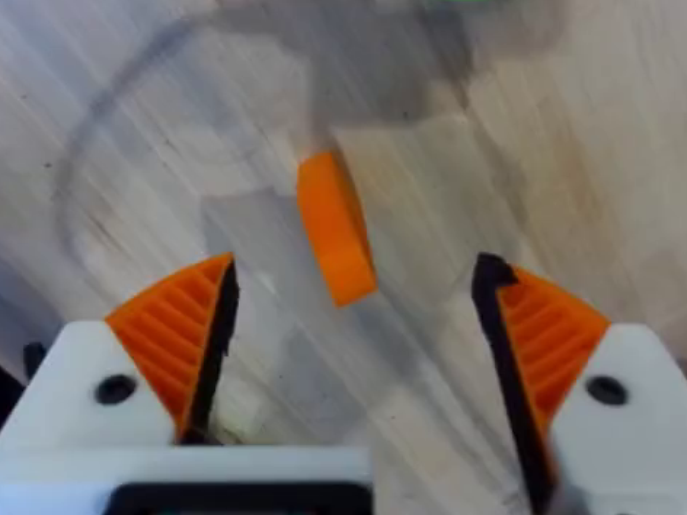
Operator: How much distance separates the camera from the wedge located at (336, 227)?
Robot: 22.4 cm
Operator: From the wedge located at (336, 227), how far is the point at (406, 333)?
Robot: 13.7 cm
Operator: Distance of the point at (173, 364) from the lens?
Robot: 16.1 cm
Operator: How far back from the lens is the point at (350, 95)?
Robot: 26.8 cm
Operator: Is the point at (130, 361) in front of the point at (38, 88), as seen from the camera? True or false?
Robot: True
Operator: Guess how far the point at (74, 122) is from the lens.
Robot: 26.6 cm
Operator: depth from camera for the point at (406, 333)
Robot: 33.9 cm
